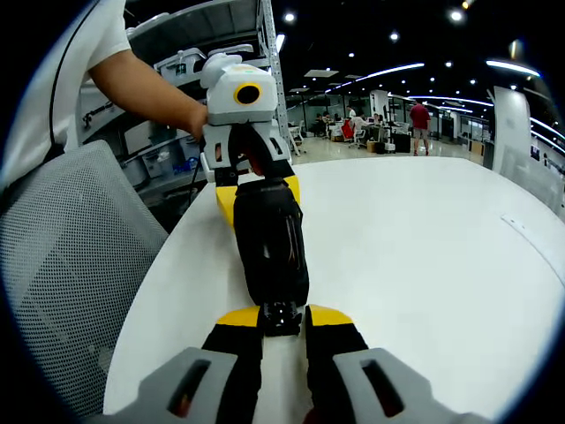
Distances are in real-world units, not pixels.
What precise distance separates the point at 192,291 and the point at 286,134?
0.923m

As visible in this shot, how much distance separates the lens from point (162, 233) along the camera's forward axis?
257 mm

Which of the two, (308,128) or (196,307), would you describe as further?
(308,128)

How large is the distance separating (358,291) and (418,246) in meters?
0.098

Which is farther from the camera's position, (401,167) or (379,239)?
(401,167)

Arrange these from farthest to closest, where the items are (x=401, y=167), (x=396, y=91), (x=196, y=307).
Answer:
(x=396, y=91) > (x=401, y=167) > (x=196, y=307)

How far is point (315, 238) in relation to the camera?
210mm

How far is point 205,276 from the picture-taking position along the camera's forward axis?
0.174 metres

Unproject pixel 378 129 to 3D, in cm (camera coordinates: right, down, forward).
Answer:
(210.9, -202.9, 352.6)

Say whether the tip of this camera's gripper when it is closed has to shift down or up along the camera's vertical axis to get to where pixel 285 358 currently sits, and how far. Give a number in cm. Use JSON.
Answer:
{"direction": "down", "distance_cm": 3.0}

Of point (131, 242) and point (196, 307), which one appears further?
point (131, 242)

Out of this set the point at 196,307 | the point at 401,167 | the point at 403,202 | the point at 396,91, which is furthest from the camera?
the point at 396,91

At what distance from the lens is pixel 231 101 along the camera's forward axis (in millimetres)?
153

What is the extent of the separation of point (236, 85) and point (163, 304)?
0.223 meters

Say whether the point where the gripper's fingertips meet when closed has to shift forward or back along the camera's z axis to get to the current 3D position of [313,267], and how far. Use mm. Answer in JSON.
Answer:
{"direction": "forward", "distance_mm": 46}

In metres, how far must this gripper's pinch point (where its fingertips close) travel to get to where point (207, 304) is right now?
0.076

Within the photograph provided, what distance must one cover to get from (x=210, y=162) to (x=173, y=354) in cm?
18.0

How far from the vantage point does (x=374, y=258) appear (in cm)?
16.8

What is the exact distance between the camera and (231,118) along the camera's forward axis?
176 millimetres

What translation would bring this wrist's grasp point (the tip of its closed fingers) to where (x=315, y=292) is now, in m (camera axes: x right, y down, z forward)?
(0.021, 0.000, 0.019)

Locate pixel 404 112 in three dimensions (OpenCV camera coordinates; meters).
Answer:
(3.856, -3.429, 4.407)

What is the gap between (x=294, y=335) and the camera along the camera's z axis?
10.8cm

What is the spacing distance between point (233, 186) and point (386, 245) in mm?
172

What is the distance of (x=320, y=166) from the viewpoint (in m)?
0.489

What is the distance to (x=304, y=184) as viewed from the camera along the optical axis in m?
0.375

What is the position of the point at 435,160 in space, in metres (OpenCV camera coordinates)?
(0.575, -0.223, 0.518)

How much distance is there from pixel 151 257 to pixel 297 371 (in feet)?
0.792
